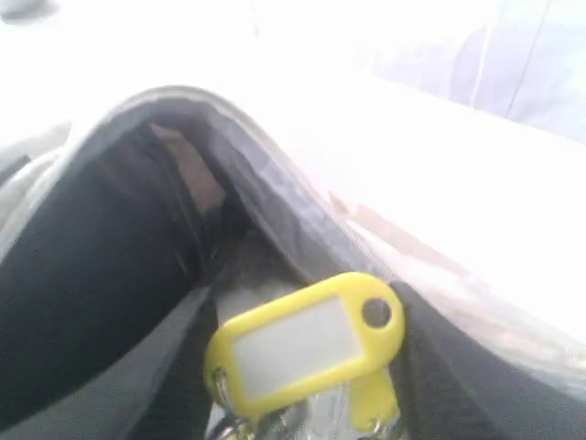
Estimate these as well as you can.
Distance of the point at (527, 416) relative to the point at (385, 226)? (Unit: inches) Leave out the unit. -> 15.1
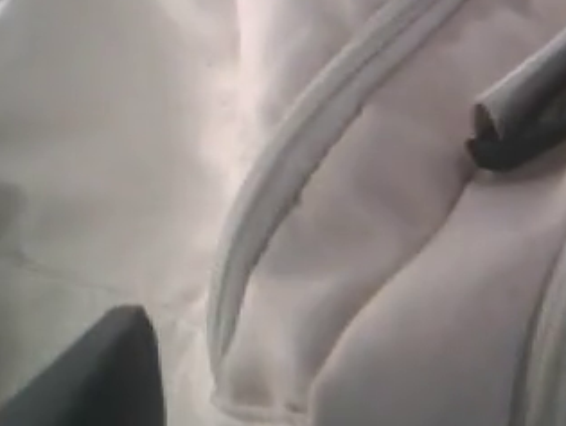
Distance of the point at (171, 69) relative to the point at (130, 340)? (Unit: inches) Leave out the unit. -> 12.1
